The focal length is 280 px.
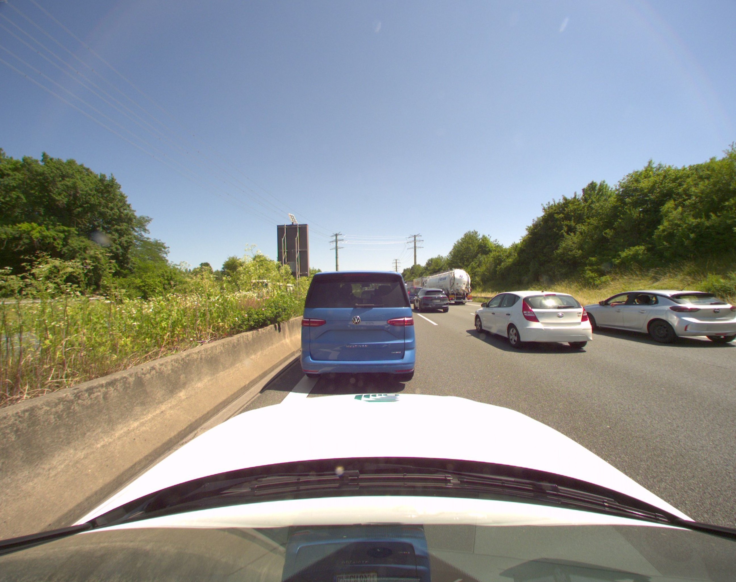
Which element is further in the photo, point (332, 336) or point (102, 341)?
point (332, 336)

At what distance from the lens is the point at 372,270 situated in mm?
4946

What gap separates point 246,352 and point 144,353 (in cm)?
182

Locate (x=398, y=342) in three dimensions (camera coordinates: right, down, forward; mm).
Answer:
(384, 793, 4213)

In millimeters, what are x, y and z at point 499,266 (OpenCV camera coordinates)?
(20015, -3626, 43587)

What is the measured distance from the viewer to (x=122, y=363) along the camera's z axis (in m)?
2.72

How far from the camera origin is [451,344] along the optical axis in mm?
7605

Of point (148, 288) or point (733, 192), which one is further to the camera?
point (148, 288)

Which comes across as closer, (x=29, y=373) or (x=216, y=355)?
(x=29, y=373)

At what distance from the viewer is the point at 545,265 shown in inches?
1328

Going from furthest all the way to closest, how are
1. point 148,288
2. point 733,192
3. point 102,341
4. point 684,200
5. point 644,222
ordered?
point 148,288, point 644,222, point 684,200, point 733,192, point 102,341

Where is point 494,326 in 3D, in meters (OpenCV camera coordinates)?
(3.73, 1.14, 8.48)

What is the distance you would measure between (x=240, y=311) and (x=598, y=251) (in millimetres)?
34329

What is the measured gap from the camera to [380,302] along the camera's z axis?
4.30 m

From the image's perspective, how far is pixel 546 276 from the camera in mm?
31558

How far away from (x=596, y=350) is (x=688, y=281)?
17.5 meters

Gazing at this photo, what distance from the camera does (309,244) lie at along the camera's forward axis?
37.3 feet

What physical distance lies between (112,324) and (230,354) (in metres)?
1.64

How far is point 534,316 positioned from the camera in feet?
21.6

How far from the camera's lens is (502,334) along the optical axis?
7908 mm

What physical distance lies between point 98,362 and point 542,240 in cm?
4042

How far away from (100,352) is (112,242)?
59.1 metres

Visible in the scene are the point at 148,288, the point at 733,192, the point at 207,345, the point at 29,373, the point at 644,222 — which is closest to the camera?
the point at 29,373
